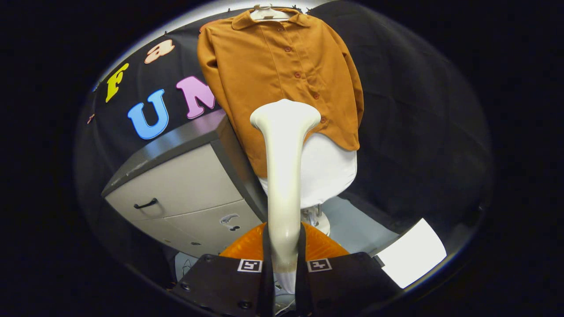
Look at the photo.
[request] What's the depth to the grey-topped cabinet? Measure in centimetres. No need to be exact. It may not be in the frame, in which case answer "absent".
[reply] From the look of it, the grey-topped cabinet is 23 centimetres from the camera.
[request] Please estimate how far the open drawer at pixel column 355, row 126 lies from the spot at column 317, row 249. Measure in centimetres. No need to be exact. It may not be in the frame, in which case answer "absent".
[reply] absent
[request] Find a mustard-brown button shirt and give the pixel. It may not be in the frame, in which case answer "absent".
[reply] column 273, row 75
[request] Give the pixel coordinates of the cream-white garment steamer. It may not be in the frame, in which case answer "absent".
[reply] column 283, row 176
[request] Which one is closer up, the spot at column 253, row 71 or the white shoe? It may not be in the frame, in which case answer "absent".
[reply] absent
